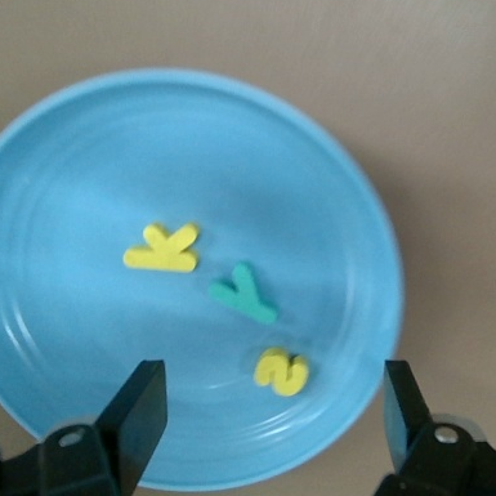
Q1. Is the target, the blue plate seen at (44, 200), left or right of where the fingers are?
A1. left

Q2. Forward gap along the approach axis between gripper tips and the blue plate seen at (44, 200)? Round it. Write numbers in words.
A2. seven centimetres

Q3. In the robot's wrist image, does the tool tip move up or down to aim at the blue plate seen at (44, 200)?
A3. up

